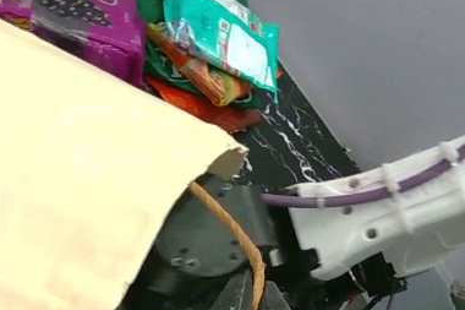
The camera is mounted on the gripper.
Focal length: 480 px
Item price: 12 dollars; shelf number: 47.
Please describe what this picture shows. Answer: The picture shows a large cream-coloured sheet or panel in the foreground, colourful packets on a dark marble-patterned surface, and a white robotic arm with a purple cable beside a black mechanical part and a brown cord.
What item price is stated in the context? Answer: The stated item price is 12 dollars.
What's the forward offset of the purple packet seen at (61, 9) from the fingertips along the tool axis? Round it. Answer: 0.37 m forward.
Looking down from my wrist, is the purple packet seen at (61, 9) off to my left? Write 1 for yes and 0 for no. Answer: 1
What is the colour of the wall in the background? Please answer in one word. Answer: Grey
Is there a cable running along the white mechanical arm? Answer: Yes, a cable runs along the white arm.
